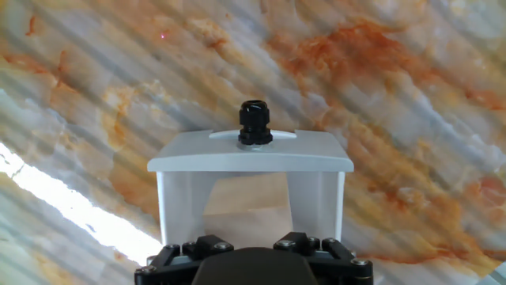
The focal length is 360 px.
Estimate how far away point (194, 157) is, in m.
0.29
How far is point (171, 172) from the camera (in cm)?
32.3
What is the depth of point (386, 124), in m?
0.37
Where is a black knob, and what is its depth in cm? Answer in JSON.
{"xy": [255, 134], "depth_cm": 29.5}
